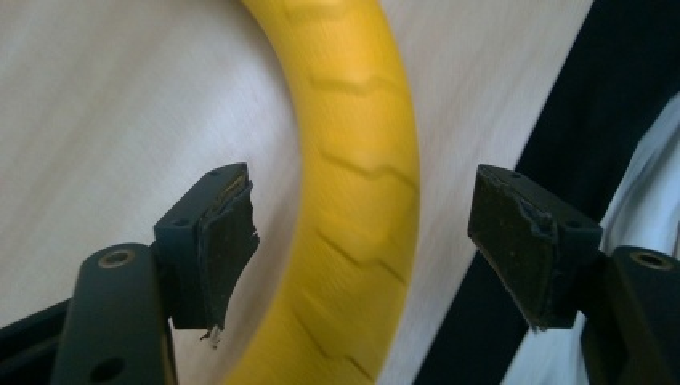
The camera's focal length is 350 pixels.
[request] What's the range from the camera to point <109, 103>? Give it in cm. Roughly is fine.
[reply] 14 cm, roughly.
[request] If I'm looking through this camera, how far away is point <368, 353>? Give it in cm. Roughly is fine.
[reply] 11 cm or so.
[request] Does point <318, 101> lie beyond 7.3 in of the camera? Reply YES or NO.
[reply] NO
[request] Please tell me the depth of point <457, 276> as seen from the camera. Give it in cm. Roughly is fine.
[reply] About 15 cm from the camera.
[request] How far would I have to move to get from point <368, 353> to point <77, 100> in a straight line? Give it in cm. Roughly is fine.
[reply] I'd say 15 cm.
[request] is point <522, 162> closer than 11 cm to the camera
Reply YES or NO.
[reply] NO
